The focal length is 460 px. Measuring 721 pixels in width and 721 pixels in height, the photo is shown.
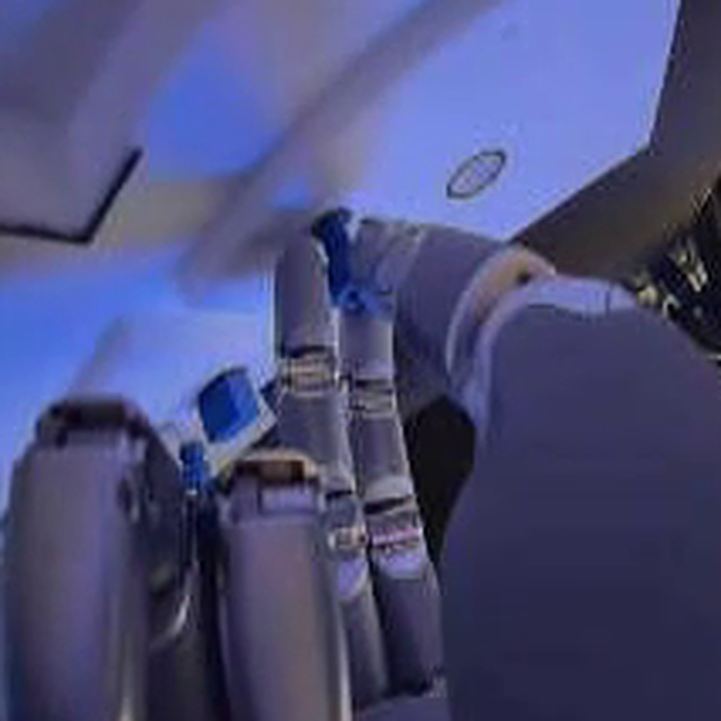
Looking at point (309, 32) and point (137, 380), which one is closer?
point (309, 32)

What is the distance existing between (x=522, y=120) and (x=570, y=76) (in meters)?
0.02

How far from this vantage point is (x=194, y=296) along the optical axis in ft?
0.45

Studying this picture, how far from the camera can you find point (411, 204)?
147 millimetres

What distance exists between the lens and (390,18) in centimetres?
8.5

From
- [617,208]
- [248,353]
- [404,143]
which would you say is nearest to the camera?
[404,143]

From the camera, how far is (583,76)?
0.424ft

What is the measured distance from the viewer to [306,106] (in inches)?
3.75

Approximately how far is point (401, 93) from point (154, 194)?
0.06 m

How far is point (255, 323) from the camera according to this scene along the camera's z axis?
0.553 feet

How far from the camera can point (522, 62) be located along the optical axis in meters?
0.11

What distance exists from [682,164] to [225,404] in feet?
1.02

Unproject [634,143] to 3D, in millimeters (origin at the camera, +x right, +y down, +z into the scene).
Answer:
(134, -93, 196)

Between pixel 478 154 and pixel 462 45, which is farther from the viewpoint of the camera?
pixel 478 154

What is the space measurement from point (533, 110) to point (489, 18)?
0.05 metres

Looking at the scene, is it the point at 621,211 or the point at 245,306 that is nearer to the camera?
the point at 245,306

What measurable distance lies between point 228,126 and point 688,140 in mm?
274

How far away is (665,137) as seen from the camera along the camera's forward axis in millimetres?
204

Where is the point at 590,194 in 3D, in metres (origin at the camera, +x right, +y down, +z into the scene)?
(0.127, -0.079, 0.233)

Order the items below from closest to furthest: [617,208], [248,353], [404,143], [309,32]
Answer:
[309,32] < [404,143] < [248,353] < [617,208]

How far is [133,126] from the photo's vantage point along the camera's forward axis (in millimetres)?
62

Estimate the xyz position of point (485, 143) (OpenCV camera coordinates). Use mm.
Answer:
(38, -57, 138)

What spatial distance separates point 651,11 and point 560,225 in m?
0.15
